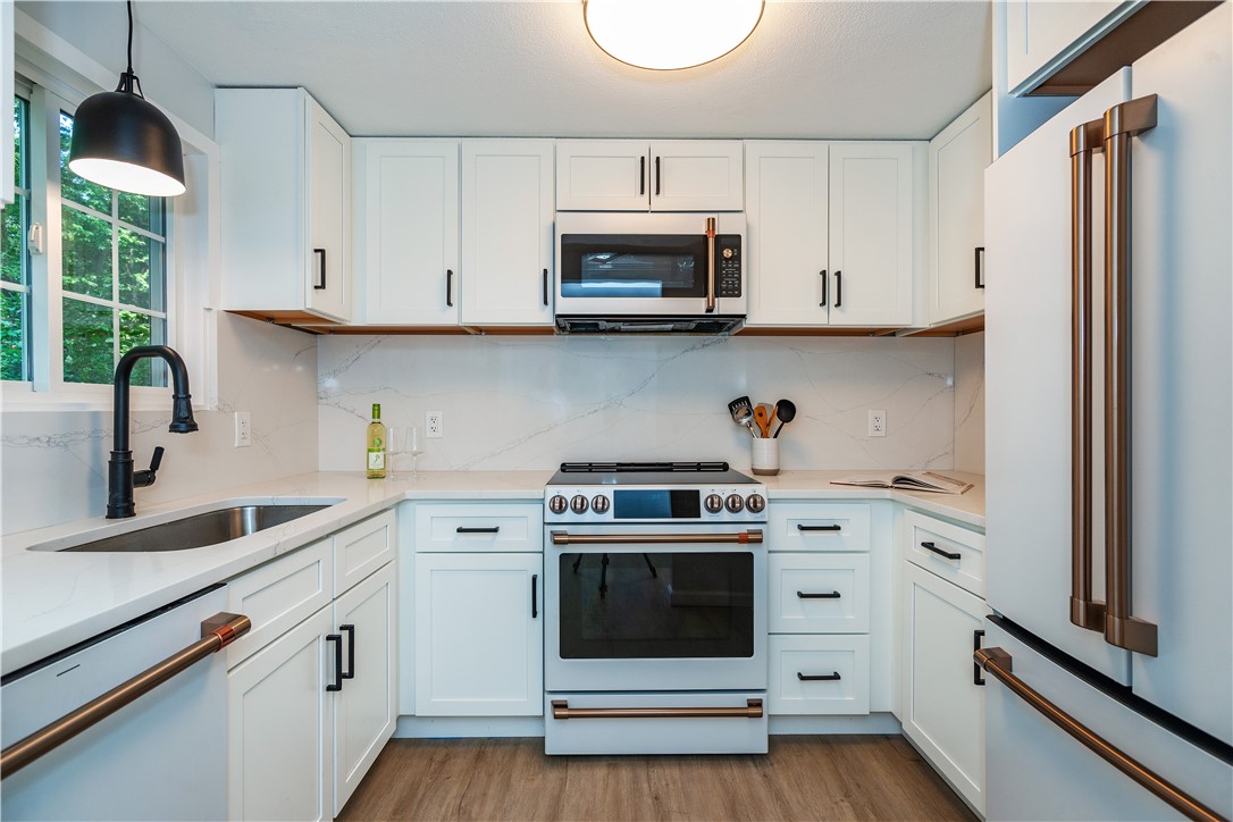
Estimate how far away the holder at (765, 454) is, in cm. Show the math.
Endpoints: (765, 437), (765, 475)
Real size ≈ 16.7 cm
Size in the image = 475 − 437 = 38 px
Focal length ≈ 550 px
Distance = focal length × real size ÷ size in the image = 550 × 16.7 ÷ 38 = 241.7 cm
